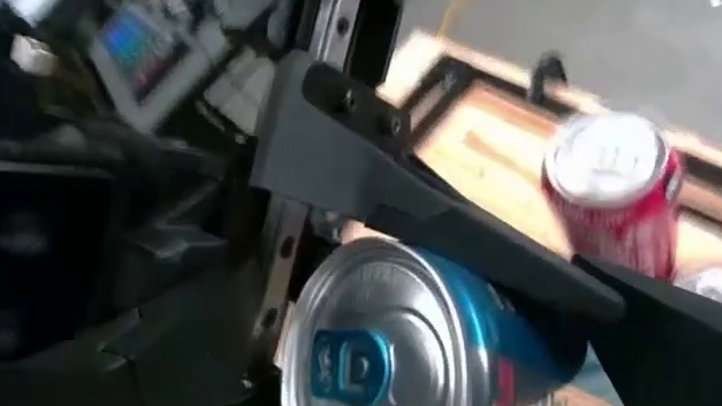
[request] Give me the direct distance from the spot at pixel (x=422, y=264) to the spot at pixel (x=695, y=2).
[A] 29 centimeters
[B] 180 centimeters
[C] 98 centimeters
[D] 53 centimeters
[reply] B
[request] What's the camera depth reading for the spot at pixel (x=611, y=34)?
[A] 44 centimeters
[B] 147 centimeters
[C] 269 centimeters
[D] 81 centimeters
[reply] B
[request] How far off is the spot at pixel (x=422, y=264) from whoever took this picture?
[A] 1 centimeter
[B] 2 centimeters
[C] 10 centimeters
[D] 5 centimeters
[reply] C
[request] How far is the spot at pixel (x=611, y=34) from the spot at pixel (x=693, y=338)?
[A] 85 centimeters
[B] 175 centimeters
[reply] B
